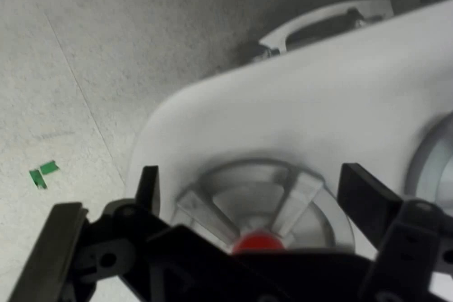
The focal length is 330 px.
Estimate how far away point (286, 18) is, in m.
0.629
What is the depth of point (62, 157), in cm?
75.1
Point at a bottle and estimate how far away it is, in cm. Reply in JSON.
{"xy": [258, 242], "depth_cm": 21.8}
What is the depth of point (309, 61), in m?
0.209
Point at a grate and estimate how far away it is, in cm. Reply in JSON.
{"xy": [247, 172], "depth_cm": 22.4}
